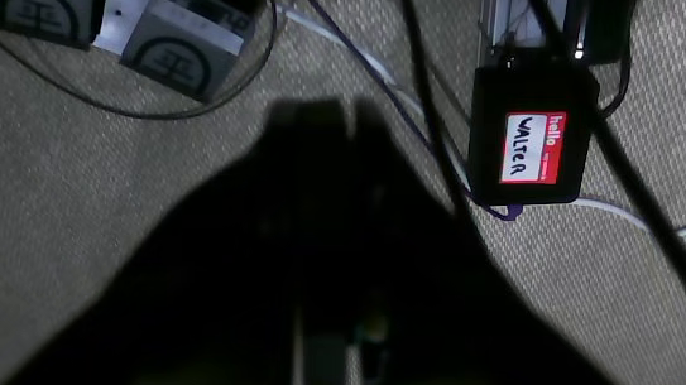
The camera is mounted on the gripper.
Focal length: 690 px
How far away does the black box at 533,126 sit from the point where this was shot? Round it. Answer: 23 inches
